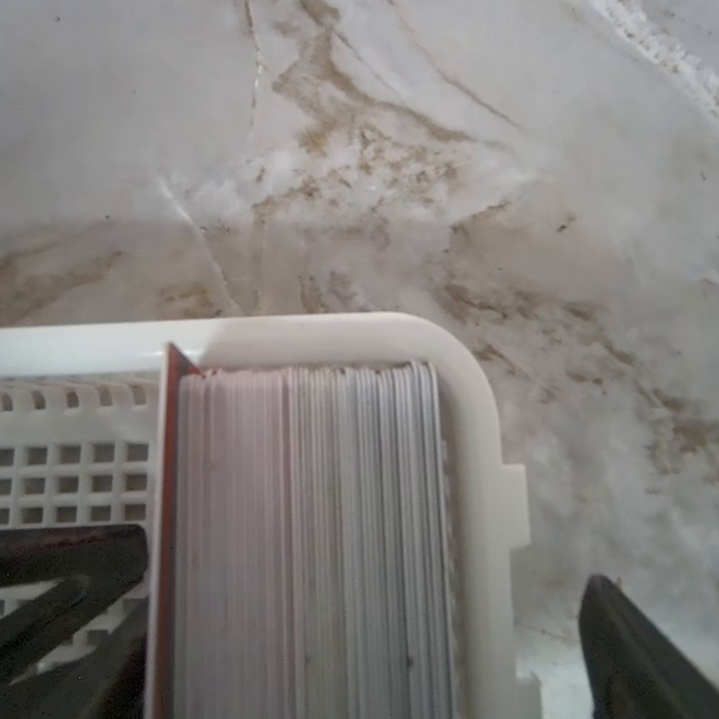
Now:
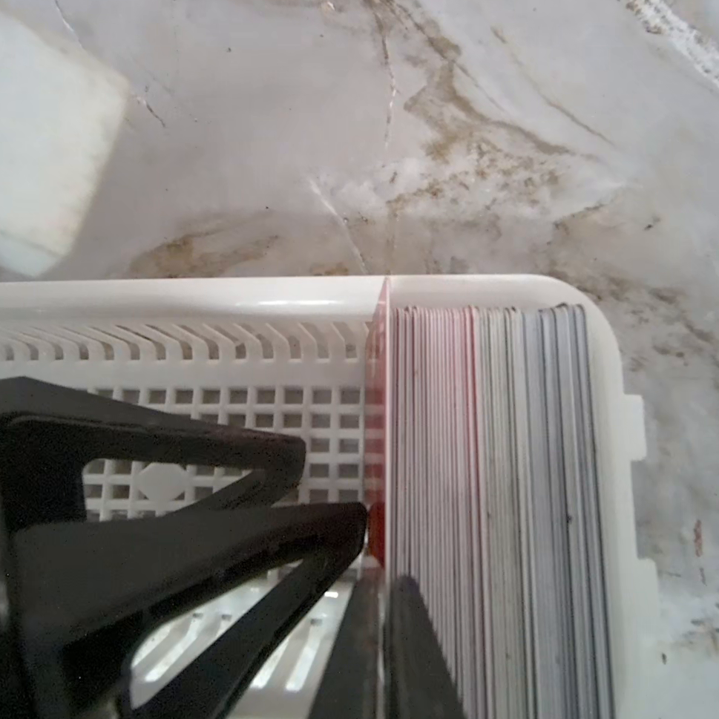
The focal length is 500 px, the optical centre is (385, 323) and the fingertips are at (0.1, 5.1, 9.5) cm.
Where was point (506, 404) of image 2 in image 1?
[329, 507]
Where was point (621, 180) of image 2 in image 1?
[530, 172]
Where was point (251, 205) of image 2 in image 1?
[88, 214]
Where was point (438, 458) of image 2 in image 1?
[241, 583]
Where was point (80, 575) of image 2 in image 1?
out of view
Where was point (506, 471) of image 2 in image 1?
[329, 598]
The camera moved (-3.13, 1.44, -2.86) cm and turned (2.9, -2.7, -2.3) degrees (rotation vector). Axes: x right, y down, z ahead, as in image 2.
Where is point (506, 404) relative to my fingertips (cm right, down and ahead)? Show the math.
Same point in image 1: (329, 507)
Lens distortion: small
Without the rotation = (329, 507) rotated by (-2.9, 2.7, 2.3) degrees = (344, 533)
Parallax in x = 344 - 506 = -162 px
Pixels from centre = 344 - 385 = -41 px
Depth = (focal length * move right - pixels from centre * move ahead) / parallax = (500 * (-3.13) - (-41) * (-2.86)) / (-162) = (-1565 - 117.26) / (-162) = -1682.26 / (-162) = 10.4 cm
Right of the camera = (x - centre x) * depth / focal length = (506 - 385) * 10.4 / 500 = 2.5 cm
Down from the camera = (y - centre y) * depth / focal length = (404 - 323) * 10.4 / 500 = 1.7 cm
From the fingertips = (right, down, depth) - fingertips = (2.5, 1.7, 10.4) - (0.1, 5.1, 9.5) = (2.4, -3.4, 0.9) cm
Between the fingers? no
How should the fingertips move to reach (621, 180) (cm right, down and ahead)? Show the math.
Same point in image 1: (530, 172)
Lens distortion: small
Without the rotation = (530, 172) rotated by (-2.9, 2.7, 2.3) degrees = (559, 204)
Parallax in x = 559 - 621 = -62 px
Pixels from centre = 559 - 385 = 174 px
Depth = (focal length * move right - pixels from centre * move ahead) / parallax = (500 * (-3.13) - 174 * (-2.86)) / (-62) = (-1565 - (-497.64)) / (-62) = -1067.36 / (-62) = 17.2 cm
Right of the camera ~ 8.1 cm
Down from the camera ~ -4.6 cm
From the fingertips = (right, down, depth) - fingertips = (8.1, -4.6, 17.2) - (0.1, 5.1, 9.5) = (8.0, -9.7, 7.7) cm
Between the fingers? no
